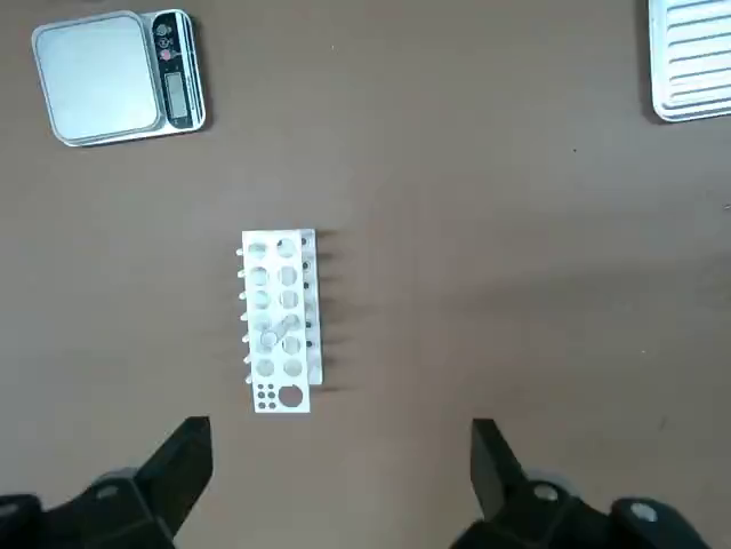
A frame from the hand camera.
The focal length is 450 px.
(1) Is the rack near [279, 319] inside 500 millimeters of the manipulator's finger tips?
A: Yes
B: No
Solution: A
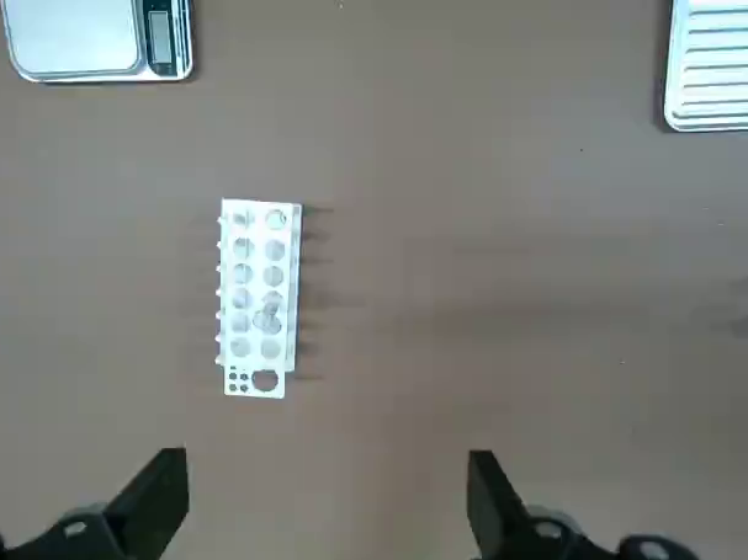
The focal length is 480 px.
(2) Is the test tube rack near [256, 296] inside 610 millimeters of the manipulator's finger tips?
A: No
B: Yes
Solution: B
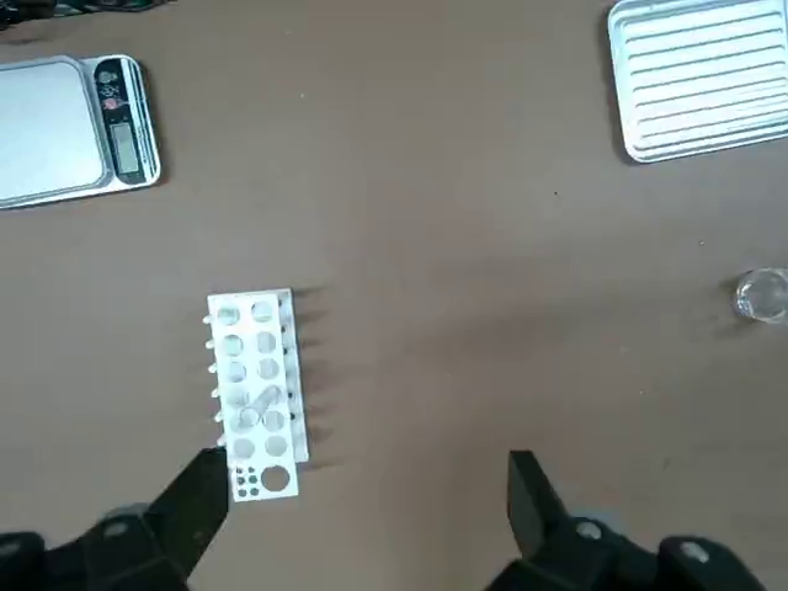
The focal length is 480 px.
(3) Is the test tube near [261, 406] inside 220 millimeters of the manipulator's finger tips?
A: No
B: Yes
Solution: A
